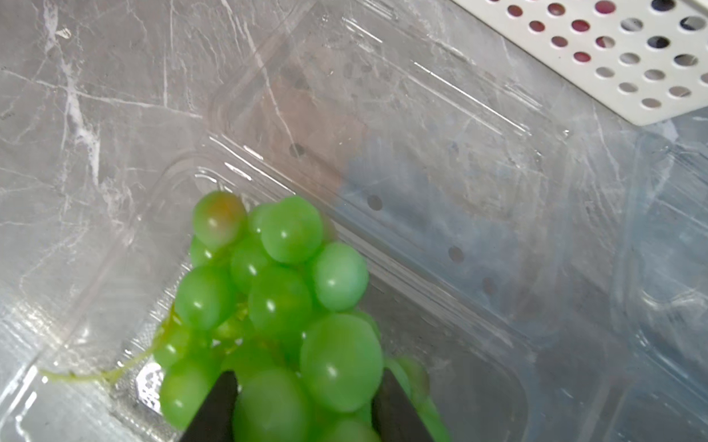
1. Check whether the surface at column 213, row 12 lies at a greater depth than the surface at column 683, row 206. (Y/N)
N
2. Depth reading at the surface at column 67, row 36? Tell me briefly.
Roughly 190 millimeters from the viewpoint.
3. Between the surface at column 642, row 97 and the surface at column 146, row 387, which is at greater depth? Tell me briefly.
The surface at column 642, row 97, by depth.
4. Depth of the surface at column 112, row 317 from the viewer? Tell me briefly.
About 183 millimeters from the camera.
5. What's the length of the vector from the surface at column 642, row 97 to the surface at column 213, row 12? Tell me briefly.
It comes to 252 millimeters.
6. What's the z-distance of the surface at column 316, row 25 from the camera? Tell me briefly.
Roughly 224 millimeters from the viewpoint.
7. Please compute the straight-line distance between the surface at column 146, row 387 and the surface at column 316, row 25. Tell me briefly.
My estimate is 207 millimeters.
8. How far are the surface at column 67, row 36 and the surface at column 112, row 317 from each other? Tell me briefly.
They're about 149 millimeters apart.
